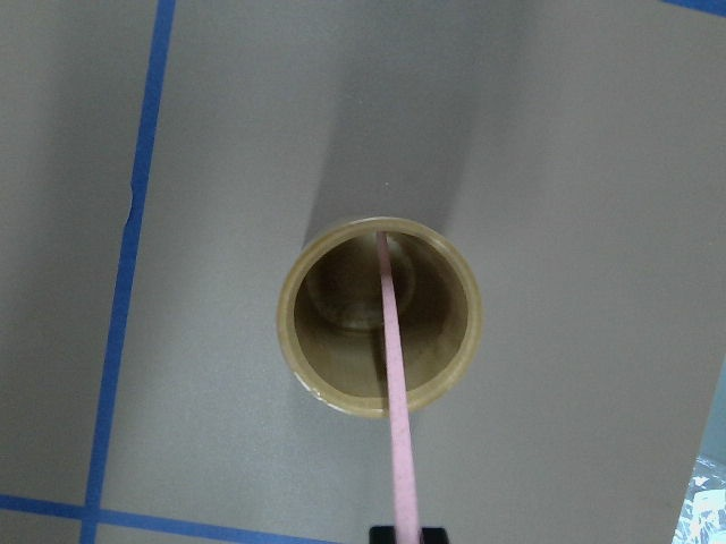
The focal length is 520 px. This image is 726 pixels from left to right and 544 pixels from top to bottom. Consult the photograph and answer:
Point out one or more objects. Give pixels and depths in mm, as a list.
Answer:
- salmon-pink chopstick (394, 375): 198 mm
- tan cup (297, 341): 218 mm

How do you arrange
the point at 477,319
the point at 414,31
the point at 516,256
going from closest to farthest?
the point at 477,319, the point at 414,31, the point at 516,256

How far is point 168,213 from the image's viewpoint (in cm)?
32.3

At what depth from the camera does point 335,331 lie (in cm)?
31.3

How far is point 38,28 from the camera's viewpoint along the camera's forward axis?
30.6 centimetres

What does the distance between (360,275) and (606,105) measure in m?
0.19

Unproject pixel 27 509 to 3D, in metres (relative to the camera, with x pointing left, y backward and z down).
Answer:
(0.219, -0.339, 0.156)

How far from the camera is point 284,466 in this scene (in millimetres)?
347

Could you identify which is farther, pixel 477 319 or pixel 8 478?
pixel 8 478

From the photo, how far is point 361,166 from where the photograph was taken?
327mm

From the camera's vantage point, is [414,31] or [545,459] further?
[545,459]

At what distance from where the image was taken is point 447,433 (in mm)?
351

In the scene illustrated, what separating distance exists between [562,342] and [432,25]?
0.719ft

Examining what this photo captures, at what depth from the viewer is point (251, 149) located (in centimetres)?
32.2

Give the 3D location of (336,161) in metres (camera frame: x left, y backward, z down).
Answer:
(0.017, -0.326, -0.068)

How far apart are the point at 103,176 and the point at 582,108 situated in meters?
0.30

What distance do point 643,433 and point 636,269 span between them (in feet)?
0.38

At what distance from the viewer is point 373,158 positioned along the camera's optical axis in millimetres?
327
